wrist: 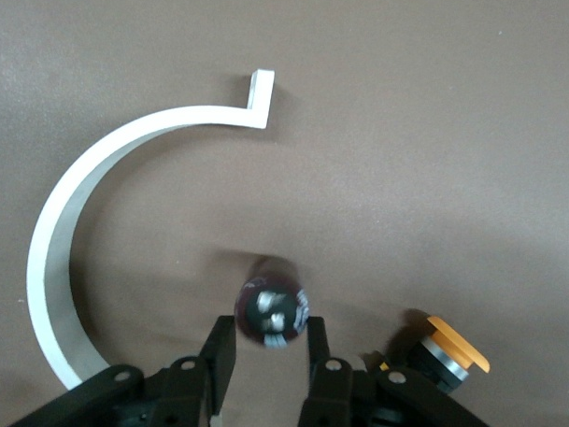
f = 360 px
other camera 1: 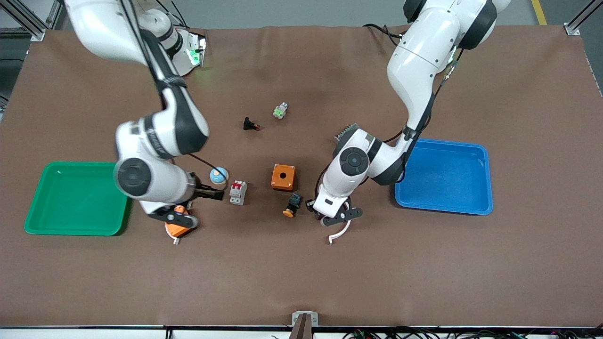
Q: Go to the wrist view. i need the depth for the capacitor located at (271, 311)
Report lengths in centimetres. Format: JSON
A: {"result_cm": 14.2}
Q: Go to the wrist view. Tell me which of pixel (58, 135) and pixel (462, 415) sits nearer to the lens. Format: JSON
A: {"result": "pixel (462, 415)"}
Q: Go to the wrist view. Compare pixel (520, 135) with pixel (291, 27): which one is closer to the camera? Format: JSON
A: {"result": "pixel (291, 27)"}
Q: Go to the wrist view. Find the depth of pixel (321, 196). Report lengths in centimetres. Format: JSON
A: {"result_cm": 19.3}
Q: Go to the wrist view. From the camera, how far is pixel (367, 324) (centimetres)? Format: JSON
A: {"result_cm": 20.6}
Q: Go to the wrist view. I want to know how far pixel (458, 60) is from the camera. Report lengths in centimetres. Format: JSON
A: {"result_cm": 19.8}
